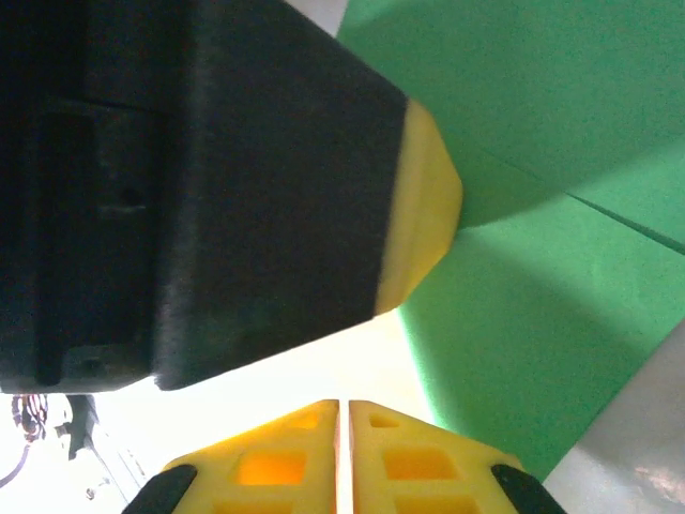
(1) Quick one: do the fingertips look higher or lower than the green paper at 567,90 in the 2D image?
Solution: lower
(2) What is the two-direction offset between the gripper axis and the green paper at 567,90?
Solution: 1.7 in to the right, then 2.6 in up
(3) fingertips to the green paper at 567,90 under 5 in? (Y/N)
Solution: Y
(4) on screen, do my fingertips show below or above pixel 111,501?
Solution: above
